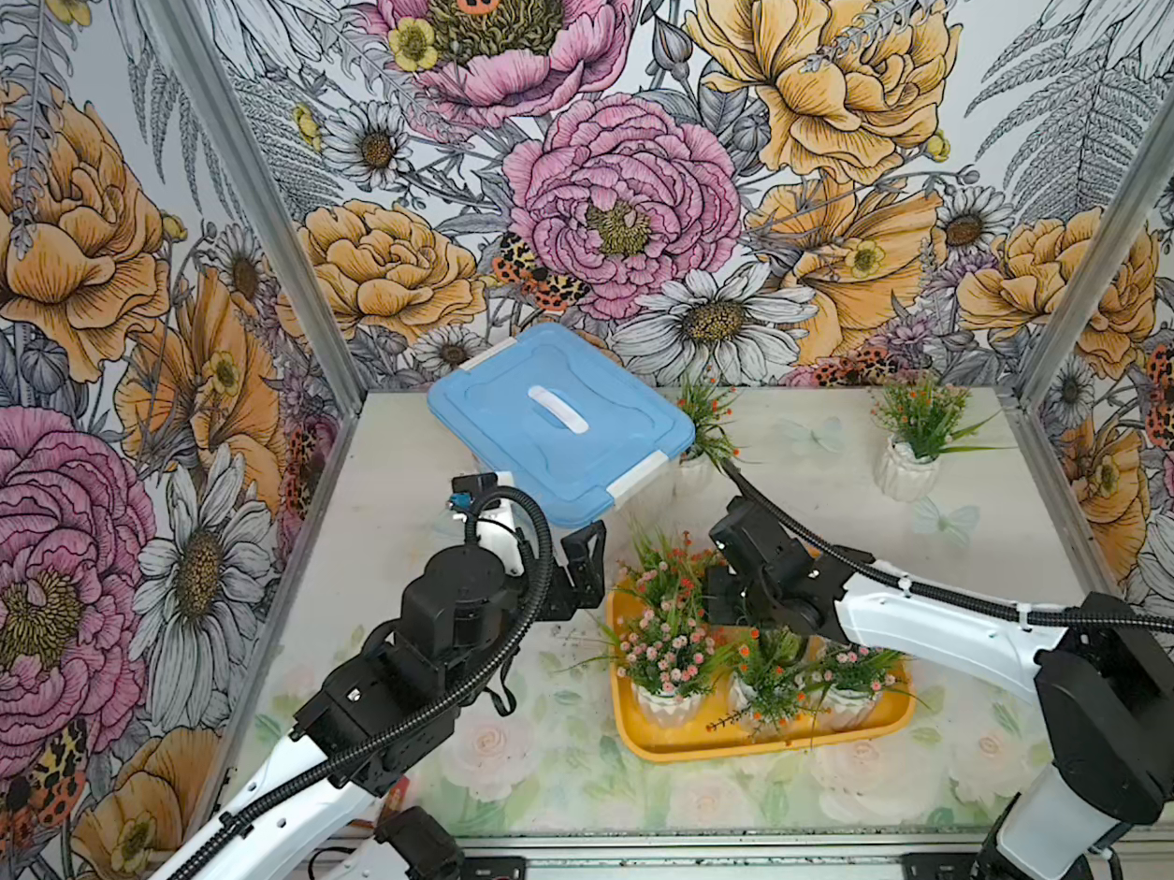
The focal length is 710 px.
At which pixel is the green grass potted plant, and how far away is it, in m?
(920, 413), 1.048 m
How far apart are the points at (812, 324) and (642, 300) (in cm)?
28.7
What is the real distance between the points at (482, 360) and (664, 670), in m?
0.532
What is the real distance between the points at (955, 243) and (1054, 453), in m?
0.419
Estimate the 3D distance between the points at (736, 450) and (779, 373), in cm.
33.4
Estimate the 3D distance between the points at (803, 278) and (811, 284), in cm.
2.1
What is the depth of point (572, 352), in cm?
104.7
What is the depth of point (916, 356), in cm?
124.0
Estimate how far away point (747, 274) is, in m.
1.111
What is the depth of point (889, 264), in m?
1.093
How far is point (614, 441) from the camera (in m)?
0.934
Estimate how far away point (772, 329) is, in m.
1.190
